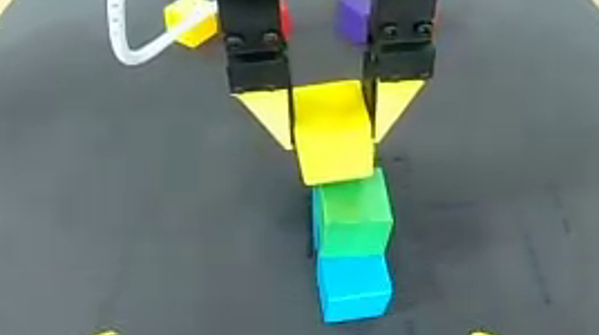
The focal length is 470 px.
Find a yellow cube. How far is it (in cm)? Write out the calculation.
Position in the image: (334, 146)
Edges: (323, 83), (340, 180)
Apparent size = sqrt((340 - 323)**2 + (180 - 83)**2) = 98 px
Actual size ~ 4.3 cm
Depth = focal length * actual size / apparent size = 470 * 4.3 / 98 = 20.6 cm
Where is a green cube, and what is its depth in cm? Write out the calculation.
Position in the image: (349, 213)
Edges: (314, 212), (390, 212)
Apparent size = 390 - 314 = 76 px
Actual size ~ 3.3 cm
Depth = focal length * actual size / apparent size = 470 * 3.3 / 76 = 20.4 cm
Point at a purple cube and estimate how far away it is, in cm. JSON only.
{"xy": [354, 7], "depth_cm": 36.1}
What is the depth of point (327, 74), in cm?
35.1
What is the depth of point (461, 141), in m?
0.309
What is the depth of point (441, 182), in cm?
28.7
